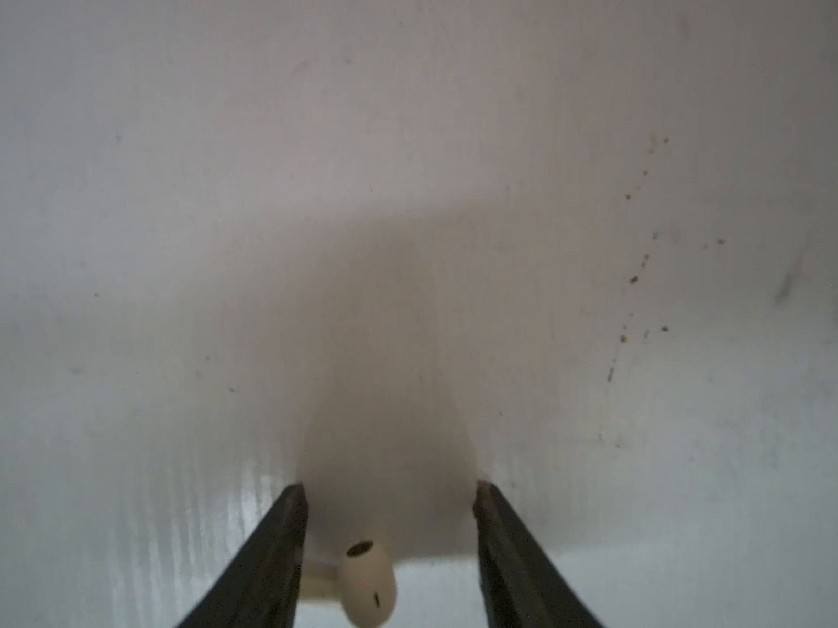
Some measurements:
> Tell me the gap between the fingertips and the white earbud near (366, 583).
2.0 cm
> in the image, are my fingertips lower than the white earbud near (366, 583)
no
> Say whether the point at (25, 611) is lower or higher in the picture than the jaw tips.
lower
